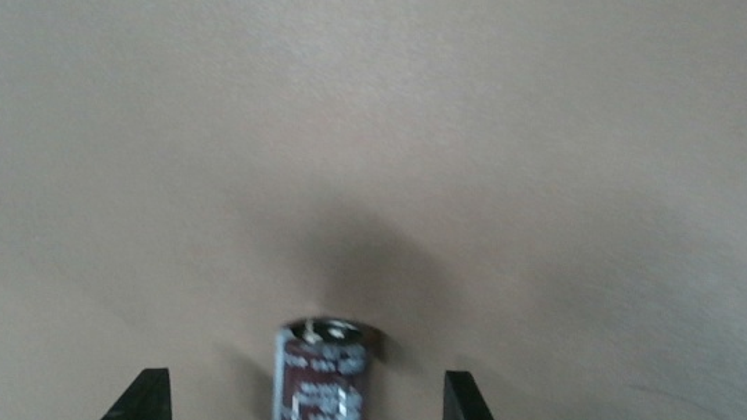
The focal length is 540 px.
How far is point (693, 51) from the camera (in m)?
0.151
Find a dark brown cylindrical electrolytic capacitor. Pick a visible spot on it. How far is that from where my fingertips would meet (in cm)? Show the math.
Where the fingertips would meet: pixel (306, 405), depth ≈ 16.4 cm
Dark brown cylindrical electrolytic capacitor: pixel (324, 355), depth ≈ 15.3 cm
Forward = object depth − fingertip depth = 15.3 − 16.4 = -1.1 cm
Right of the fingertips ≈ 0.6 cm
Down from the fingertips ≈ -1.9 cm
Total distance = √(forward² + right² + down²) = √((-1.1)² + 0.6² + (-1.9)²) = 2.3 cm
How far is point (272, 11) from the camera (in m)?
0.174
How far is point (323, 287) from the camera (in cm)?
17.9
